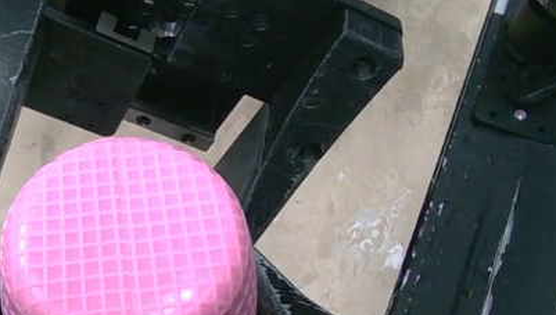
* **nearest pick (point 516,110, point 39,299):** point 39,299
* **nearest pick (point 395,297, point 296,35):** point 296,35
* **nearest pick (point 269,32, point 92,182):** point 92,182
* **d(point 92,182, point 391,287):** 42.7 cm
* **point 391,287 camera distance:** 49.4 cm
